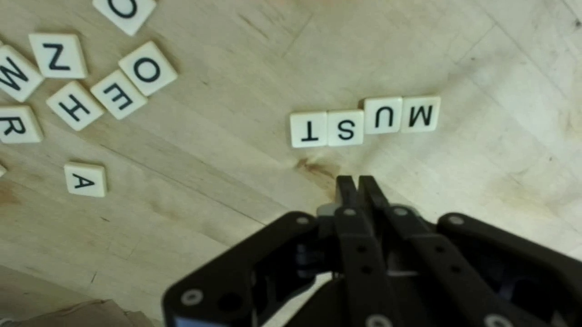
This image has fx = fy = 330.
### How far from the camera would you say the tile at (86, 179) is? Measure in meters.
Depth: 0.179 meters.

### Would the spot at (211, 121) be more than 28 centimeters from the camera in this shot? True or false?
False.

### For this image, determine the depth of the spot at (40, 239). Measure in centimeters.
Estimated at 20.4 centimeters.

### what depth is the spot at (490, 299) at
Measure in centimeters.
The spot at (490, 299) sits about 7.5 centimeters away.

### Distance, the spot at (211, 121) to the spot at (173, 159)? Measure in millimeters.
Straight line: 32 millimeters.

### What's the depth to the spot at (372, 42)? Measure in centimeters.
Around 15.3 centimeters.

